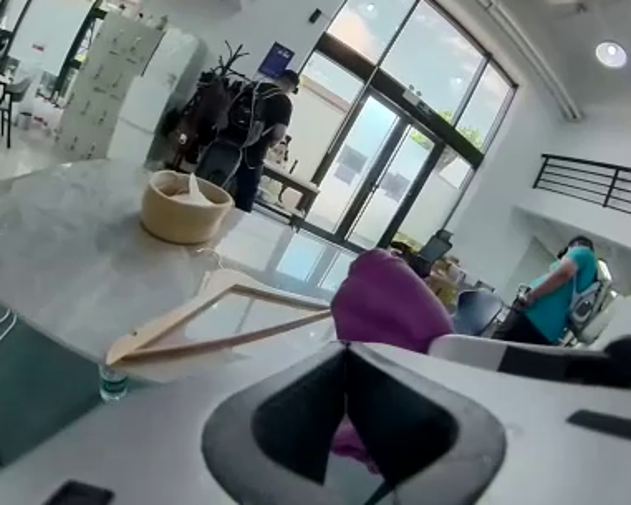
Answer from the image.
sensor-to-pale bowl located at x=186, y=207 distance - 0.4 metres
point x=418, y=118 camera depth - 3.4 metres
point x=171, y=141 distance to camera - 2.3 metres
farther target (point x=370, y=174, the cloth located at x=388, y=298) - Point x=370, y=174
